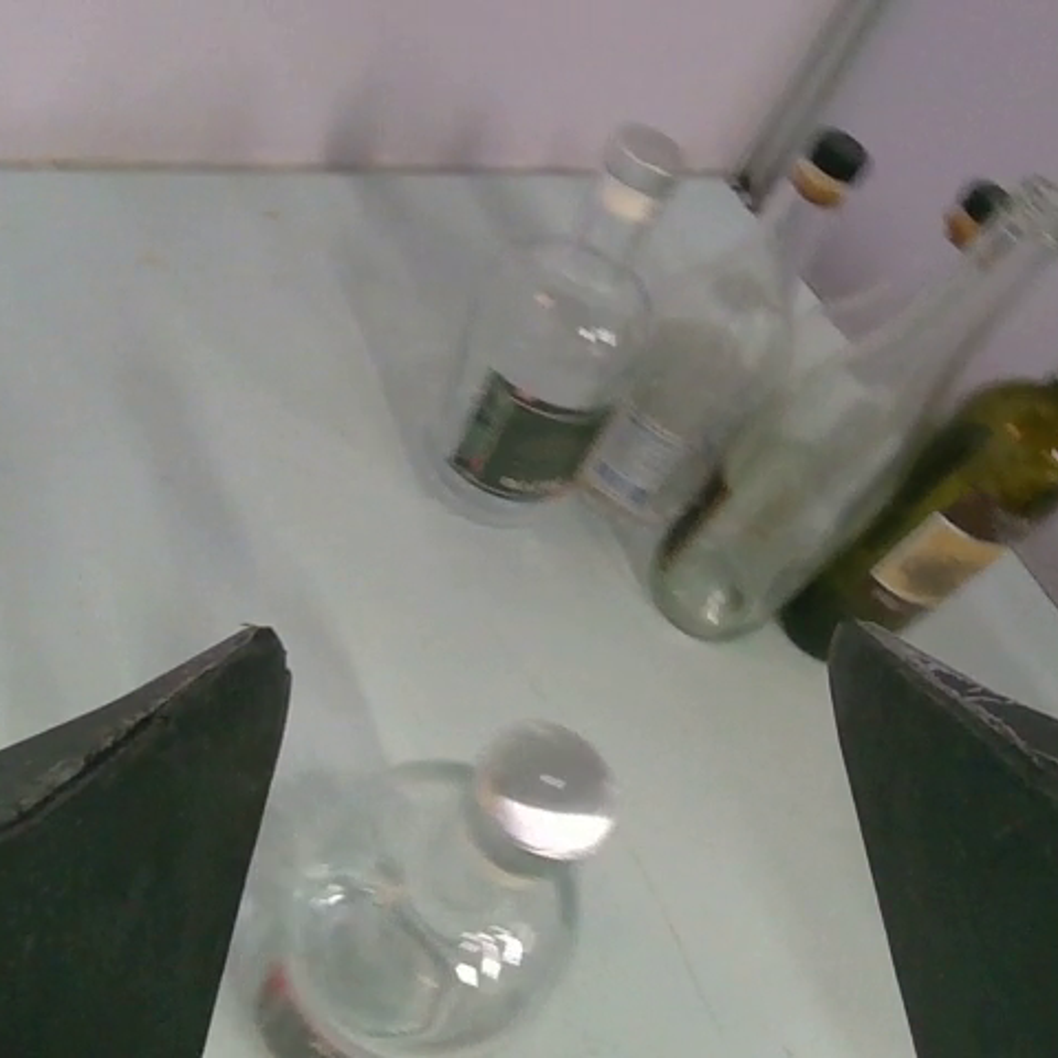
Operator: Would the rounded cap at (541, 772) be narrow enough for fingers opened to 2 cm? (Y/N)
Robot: N
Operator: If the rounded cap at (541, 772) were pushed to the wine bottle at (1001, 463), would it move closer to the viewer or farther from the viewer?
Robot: farther
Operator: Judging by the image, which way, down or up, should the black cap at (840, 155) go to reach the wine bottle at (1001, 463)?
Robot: down
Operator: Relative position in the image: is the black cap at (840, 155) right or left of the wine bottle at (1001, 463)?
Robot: left
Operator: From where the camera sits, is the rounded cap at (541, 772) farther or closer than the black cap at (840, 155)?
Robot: closer
